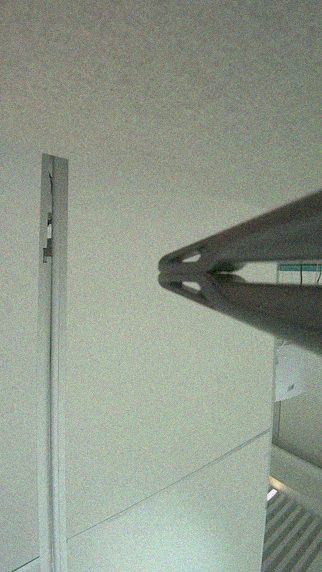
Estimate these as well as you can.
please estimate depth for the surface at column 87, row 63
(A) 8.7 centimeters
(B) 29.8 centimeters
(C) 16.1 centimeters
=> C
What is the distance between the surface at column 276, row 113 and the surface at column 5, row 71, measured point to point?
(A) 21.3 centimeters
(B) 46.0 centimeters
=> A
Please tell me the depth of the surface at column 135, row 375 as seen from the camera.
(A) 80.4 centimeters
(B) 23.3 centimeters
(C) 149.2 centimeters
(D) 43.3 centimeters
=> A
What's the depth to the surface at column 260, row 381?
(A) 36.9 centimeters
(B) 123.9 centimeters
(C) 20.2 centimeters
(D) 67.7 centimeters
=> B
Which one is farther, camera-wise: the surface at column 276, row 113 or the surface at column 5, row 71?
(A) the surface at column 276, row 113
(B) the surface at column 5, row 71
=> A
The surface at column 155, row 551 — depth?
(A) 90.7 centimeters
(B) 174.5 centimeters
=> A
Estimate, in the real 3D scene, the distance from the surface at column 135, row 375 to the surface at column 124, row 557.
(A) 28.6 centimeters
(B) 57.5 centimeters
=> B
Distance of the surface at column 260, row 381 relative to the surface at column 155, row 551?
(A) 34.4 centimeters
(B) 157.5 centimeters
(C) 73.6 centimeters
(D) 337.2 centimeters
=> C
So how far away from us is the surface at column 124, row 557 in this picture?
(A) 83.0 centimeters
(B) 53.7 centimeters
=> A
